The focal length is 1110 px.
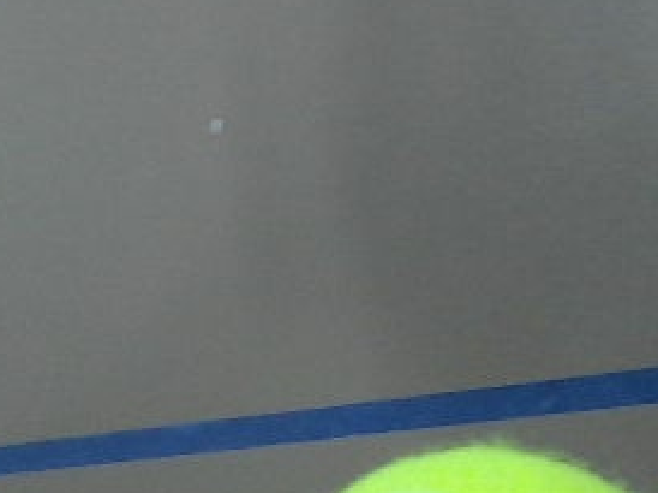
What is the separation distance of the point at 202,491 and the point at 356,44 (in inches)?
6.64

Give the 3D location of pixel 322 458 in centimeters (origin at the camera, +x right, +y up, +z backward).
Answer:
(-0.2, -7.1, -38.5)

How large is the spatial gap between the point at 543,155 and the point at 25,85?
234 mm

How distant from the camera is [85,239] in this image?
448mm

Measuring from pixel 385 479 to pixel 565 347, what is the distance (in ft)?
0.706

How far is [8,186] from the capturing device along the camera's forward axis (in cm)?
47.2

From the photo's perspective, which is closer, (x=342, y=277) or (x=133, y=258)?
(x=342, y=277)

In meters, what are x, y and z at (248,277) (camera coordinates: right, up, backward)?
(-0.029, -0.011, -0.410)

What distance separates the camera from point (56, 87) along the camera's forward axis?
46.9 cm

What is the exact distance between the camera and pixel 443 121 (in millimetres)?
384

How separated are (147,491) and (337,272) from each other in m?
0.105

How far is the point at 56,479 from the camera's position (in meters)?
0.434

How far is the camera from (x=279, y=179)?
16.19 inches

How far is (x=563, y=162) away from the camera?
1.187 feet

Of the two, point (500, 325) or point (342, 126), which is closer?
point (500, 325)

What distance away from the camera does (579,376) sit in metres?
0.349

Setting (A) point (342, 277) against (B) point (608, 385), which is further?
(A) point (342, 277)

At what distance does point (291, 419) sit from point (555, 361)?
9.6cm

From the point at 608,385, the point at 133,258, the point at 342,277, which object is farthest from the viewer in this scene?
the point at 133,258

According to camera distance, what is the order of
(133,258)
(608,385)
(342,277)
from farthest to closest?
1. (133,258)
2. (342,277)
3. (608,385)

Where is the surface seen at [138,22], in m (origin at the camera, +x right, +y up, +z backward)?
(-0.079, 0.092, -0.455)

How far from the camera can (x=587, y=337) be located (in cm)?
35.0

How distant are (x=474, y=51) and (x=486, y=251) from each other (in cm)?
7.1
